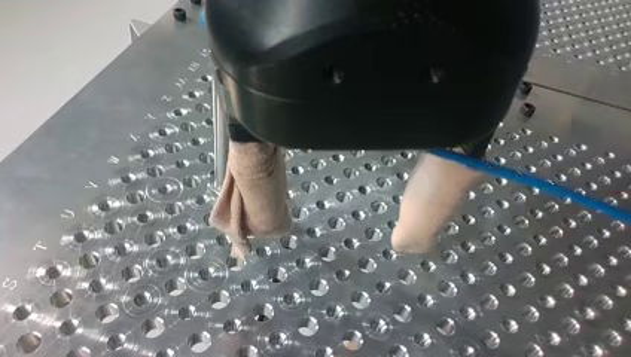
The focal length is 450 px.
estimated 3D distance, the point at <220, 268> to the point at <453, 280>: 0.113m
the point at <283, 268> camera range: 0.214m
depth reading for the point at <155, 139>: 0.259m
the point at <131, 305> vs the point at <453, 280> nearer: the point at <131, 305>
